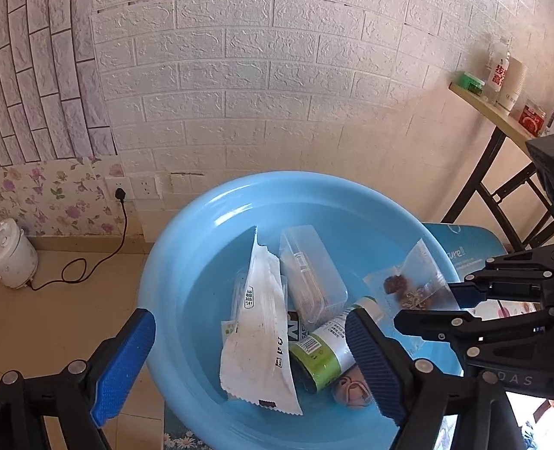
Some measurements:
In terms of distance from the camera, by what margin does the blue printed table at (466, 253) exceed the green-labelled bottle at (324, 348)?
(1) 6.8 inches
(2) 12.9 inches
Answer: 1
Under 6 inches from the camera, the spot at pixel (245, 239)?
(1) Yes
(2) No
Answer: 2
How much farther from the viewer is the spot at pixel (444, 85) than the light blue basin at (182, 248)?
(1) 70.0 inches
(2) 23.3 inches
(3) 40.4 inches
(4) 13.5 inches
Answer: 4
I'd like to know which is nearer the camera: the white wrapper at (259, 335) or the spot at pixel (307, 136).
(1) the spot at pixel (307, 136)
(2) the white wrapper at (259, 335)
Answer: 2
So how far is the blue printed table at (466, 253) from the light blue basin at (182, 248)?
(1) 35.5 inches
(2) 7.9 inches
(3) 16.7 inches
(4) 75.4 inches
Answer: 3
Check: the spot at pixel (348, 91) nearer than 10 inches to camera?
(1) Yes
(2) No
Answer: 2
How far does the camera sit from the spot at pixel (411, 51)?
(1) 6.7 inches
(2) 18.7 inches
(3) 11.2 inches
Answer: 2
